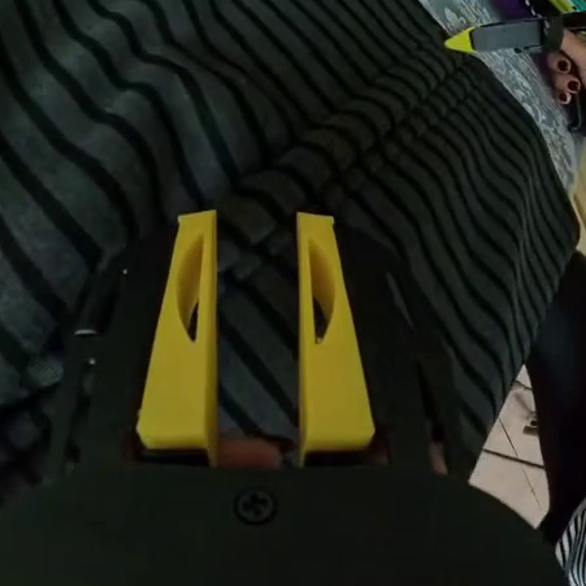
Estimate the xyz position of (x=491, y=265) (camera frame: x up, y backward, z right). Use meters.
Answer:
(0.022, -0.349, 0.205)

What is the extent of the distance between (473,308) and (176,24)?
365mm

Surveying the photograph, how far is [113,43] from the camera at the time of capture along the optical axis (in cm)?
20.1

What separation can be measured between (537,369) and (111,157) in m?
0.655

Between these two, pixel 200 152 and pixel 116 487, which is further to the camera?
pixel 200 152

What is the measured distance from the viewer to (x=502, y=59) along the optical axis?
485 mm

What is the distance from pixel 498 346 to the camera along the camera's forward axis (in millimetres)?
336

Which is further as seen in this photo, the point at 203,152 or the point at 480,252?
the point at 480,252

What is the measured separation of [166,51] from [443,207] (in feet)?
0.902

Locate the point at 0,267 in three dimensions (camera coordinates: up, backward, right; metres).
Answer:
(0.008, -0.160, -0.159)

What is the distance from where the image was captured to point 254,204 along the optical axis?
0.748 feet

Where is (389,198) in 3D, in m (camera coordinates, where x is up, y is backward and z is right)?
(0.076, -0.290, 0.081)

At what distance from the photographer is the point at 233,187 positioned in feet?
0.764

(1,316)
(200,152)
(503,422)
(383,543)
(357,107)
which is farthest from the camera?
(503,422)

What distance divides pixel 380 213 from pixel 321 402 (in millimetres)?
234

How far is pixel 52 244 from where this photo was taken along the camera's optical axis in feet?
0.567

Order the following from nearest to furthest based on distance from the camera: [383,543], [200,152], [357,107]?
[383,543], [200,152], [357,107]

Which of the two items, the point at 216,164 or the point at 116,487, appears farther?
the point at 216,164

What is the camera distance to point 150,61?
0.213m

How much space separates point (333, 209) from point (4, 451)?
0.270 metres

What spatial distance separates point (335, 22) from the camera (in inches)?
11.84

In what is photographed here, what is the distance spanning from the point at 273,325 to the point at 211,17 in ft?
0.828

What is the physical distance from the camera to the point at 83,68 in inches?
7.47
